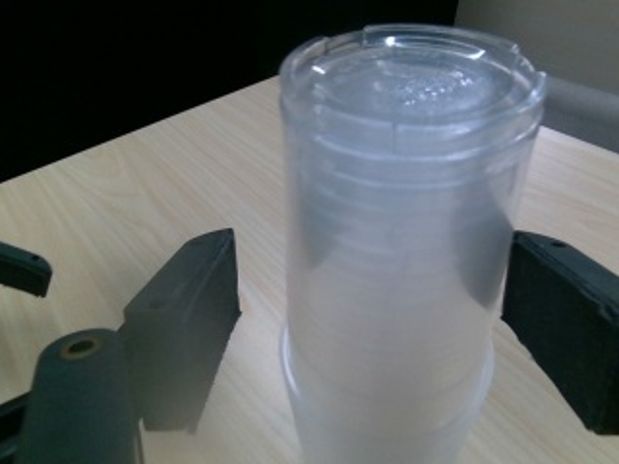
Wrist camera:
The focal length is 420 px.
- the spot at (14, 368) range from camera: 0.259 meters.
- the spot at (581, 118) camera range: 1.494 meters.
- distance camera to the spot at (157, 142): 0.445 meters.
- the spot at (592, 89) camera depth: 1.417 meters.
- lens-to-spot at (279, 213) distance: 0.345 meters.
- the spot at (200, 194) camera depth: 0.373 meters.
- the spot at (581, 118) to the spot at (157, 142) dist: 1.602 meters.
